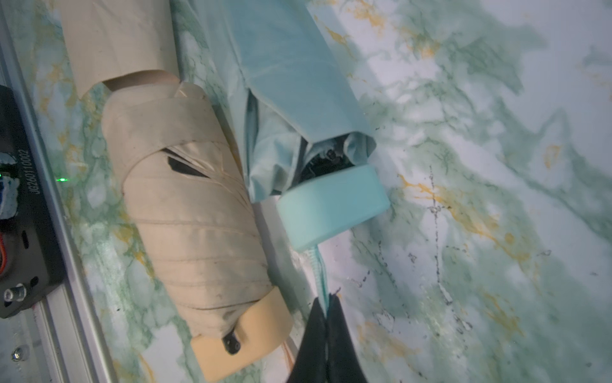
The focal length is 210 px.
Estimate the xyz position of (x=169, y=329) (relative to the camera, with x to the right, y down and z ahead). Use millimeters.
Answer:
(-106, 95, 153)

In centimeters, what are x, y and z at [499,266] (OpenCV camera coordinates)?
(9.6, 3.9, 11.3)

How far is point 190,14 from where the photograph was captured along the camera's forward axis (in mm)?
166

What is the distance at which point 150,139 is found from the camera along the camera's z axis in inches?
4.39

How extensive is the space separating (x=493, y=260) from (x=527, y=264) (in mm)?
15

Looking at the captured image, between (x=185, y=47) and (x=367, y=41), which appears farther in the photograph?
(x=185, y=47)

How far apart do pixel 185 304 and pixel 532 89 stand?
208mm

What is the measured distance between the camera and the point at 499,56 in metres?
0.120

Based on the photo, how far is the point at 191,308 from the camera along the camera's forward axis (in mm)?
104

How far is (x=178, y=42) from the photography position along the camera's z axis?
16.6 cm

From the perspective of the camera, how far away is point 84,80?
0.146 m

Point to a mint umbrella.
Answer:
[281, 155]

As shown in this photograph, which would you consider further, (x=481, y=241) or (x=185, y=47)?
(x=185, y=47)

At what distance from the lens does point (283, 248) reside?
0.137m

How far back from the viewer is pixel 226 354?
0.344 ft

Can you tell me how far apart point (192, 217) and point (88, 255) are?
0.147 meters

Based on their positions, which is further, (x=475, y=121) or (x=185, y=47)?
(x=185, y=47)

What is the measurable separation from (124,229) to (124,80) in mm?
104
